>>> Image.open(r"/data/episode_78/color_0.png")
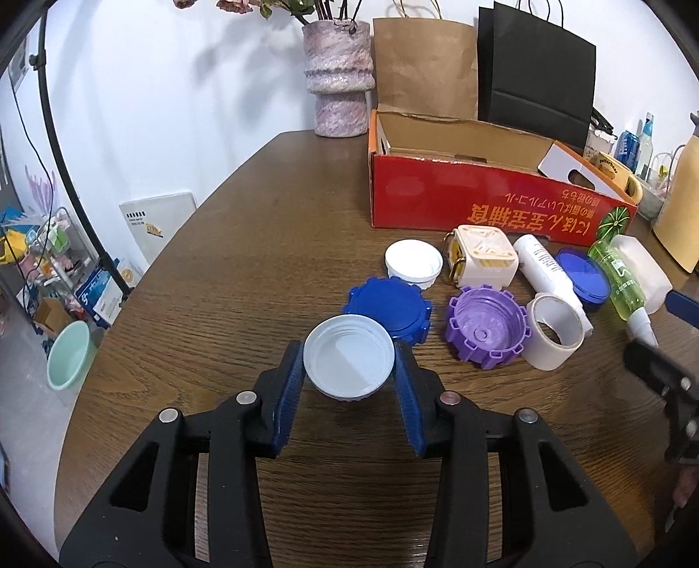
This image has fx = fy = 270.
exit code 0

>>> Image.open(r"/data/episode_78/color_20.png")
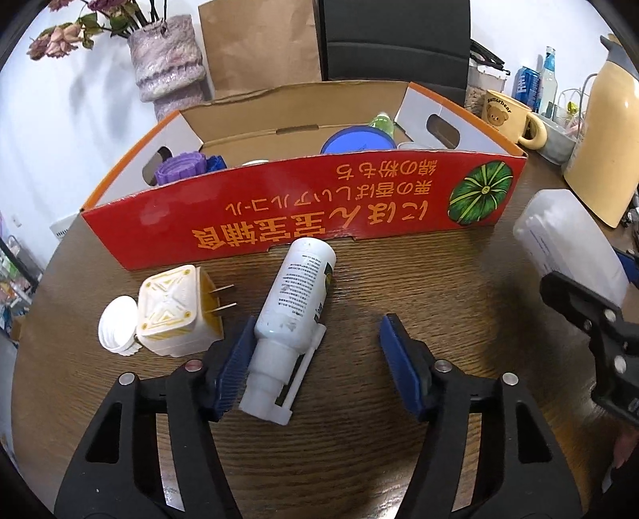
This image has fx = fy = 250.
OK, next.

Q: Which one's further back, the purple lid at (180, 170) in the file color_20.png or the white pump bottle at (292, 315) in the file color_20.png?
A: purple lid
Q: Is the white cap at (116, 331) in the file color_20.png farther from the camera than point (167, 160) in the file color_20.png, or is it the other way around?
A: point (167, 160) in the file color_20.png
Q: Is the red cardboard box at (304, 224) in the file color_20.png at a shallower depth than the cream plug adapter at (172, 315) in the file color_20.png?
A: no
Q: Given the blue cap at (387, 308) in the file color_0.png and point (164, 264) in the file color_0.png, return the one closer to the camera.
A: blue cap at (387, 308) in the file color_0.png
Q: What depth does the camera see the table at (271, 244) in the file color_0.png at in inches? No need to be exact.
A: 9
